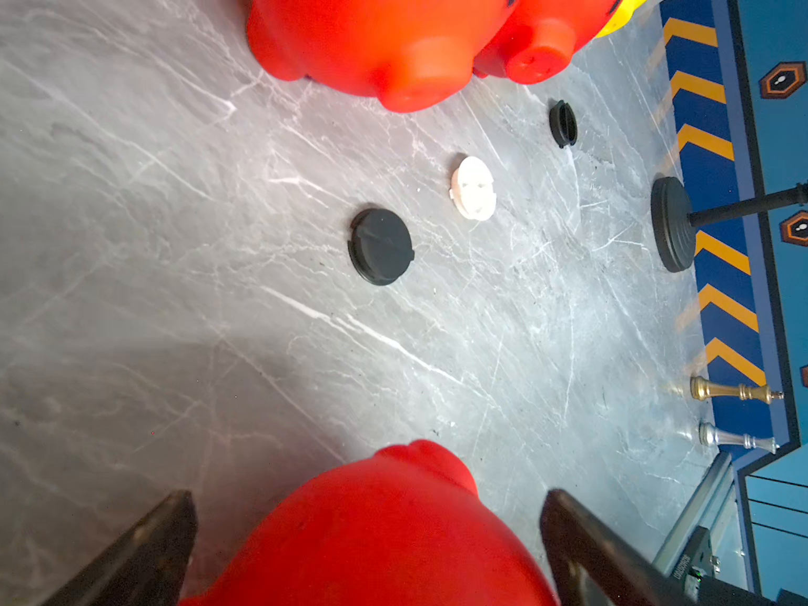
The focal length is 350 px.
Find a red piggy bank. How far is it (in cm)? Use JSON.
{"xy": [394, 51], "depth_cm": 11.1}
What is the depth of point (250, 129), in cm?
14.0
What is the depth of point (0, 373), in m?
0.095
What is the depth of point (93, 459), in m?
0.105
